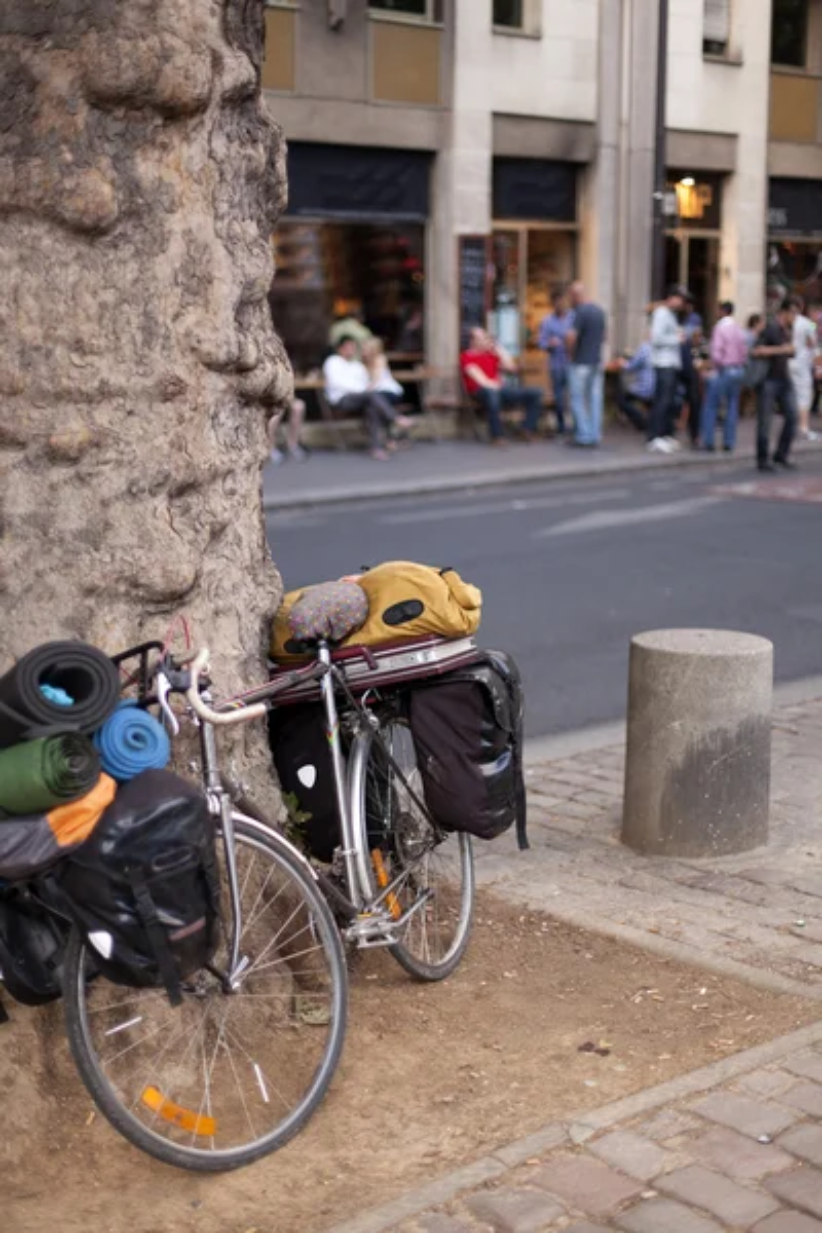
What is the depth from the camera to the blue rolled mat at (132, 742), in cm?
361.3
